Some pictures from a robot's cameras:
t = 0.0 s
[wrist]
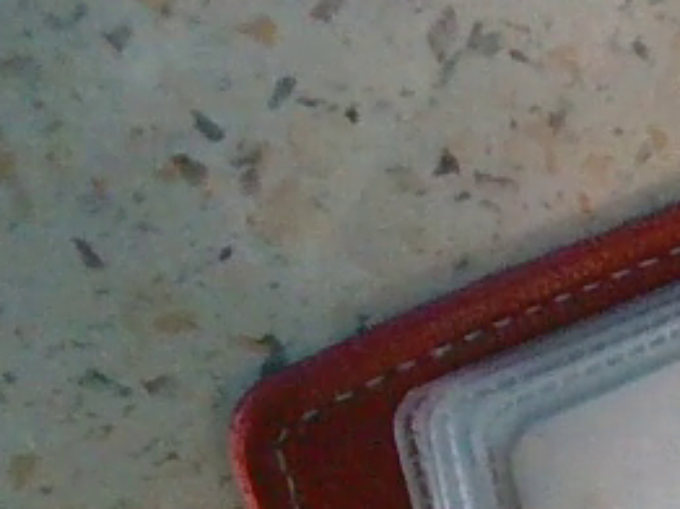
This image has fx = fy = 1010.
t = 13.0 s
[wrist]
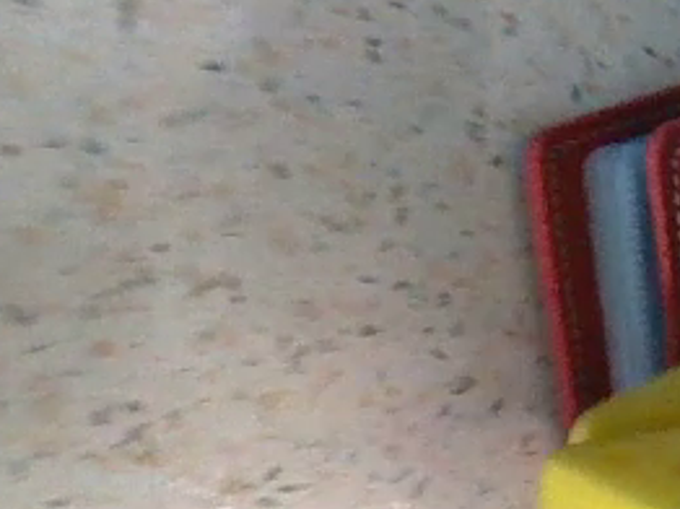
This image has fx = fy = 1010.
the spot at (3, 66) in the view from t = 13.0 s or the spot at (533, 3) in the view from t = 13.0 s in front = spot at (3, 66) in the view from t = 13.0 s
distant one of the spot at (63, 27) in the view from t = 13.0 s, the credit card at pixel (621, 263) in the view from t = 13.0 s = credit card at pixel (621, 263) in the view from t = 13.0 s
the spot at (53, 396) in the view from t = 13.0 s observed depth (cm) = 14.2
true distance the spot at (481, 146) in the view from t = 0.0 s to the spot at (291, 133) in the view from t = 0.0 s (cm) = 1.6
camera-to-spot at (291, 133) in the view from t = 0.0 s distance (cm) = 7.5
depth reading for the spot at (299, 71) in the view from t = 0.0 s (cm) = 7.4
